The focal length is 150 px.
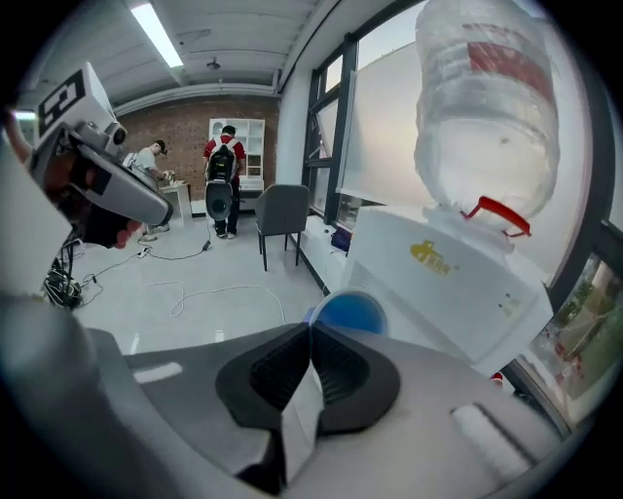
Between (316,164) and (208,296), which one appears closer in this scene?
(208,296)

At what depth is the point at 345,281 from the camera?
12.04 inches

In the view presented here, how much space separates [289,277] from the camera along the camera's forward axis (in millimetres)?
1330

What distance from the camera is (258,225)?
3.894 feet

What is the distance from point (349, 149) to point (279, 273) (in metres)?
1.354

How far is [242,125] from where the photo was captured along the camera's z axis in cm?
200.9

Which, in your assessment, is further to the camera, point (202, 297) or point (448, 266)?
point (202, 297)

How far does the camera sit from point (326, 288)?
1119mm

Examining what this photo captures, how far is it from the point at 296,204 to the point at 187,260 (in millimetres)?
1352

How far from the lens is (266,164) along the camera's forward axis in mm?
2610

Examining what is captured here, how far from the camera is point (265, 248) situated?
4.079 ft

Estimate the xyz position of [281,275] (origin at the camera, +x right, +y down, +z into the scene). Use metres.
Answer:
(-0.293, 0.239, 1.341)

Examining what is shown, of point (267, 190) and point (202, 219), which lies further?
point (202, 219)

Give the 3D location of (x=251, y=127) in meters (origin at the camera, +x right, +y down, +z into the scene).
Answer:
(-1.118, -2.231, 2.089)

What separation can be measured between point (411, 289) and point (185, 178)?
11.678 feet

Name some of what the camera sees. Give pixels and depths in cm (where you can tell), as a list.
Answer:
- large clear bottle [488, 108]
- white water dispenser [449, 284]
- grey chair [277, 210]: 102.4 cm
- blue plastic cup [351, 314]

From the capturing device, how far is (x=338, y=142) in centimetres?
120.7

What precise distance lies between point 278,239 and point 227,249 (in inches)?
27.18
